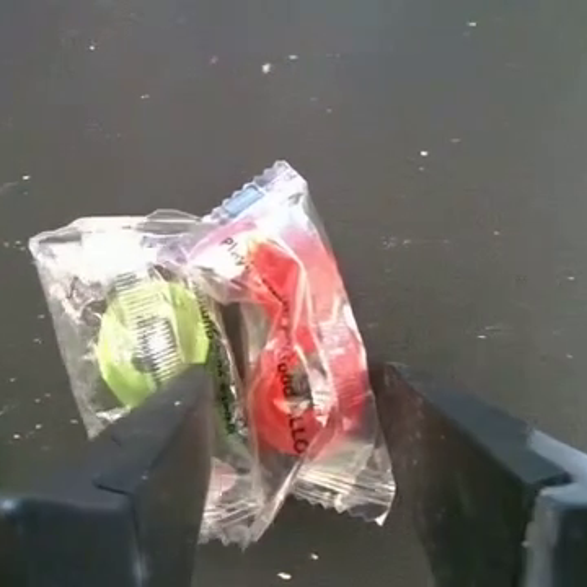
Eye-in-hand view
Q: If you counted objects on each side of the photo's vertical midline, which side's count, left or right, would include the green candy at (147, 341)?
A: left
Q: If this image were shown on a transparent display and viewed from its back, is the green candy at (147, 341) to the right or left of the red candy at (295, 353)?
A: right
